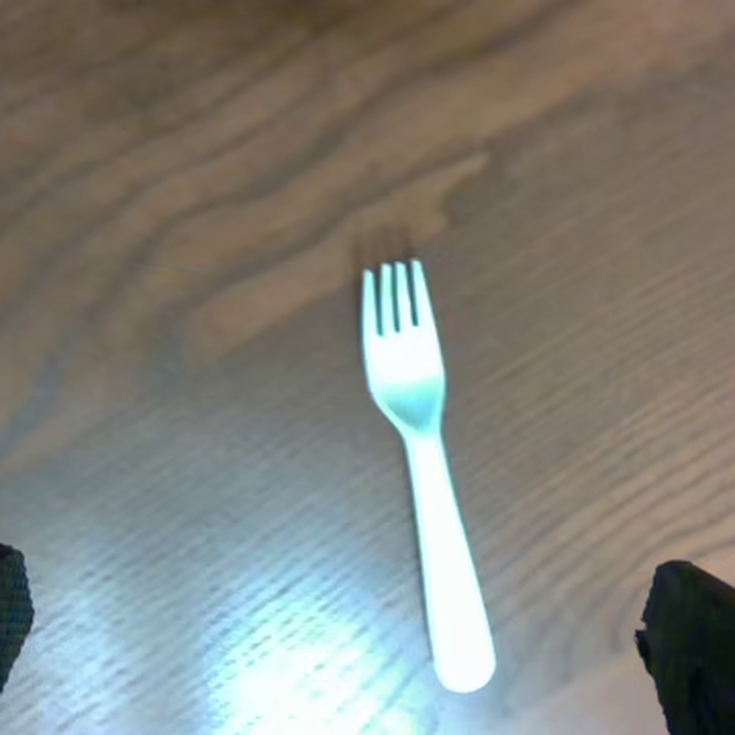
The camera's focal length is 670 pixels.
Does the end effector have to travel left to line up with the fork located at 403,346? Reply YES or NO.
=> NO
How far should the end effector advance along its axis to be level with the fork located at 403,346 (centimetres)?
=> 12.7 cm
